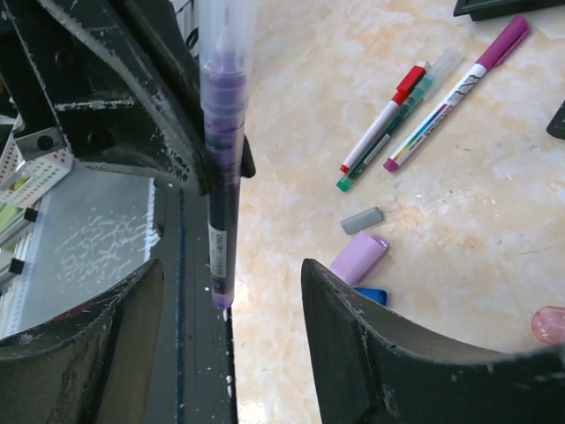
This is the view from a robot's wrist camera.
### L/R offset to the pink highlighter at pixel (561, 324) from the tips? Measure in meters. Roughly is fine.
Right: 0.17 m

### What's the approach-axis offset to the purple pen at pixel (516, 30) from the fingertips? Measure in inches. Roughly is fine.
About 8 in

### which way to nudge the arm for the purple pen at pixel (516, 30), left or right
Right

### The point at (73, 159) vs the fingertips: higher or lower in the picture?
Higher

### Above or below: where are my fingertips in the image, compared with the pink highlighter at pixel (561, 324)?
Above

